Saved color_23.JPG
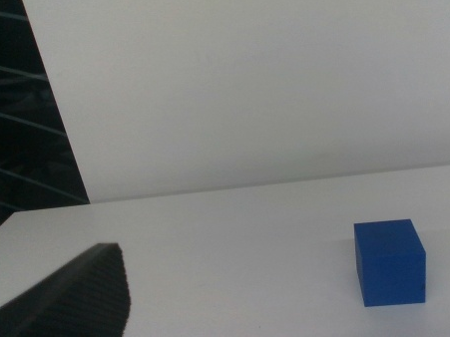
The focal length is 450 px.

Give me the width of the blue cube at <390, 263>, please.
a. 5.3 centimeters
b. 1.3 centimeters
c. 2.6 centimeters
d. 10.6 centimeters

a.

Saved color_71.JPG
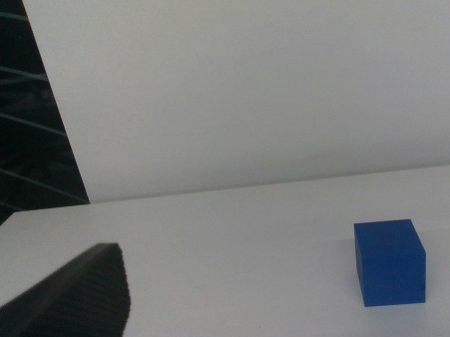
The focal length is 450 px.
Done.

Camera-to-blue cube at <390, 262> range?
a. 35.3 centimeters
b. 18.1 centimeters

a.

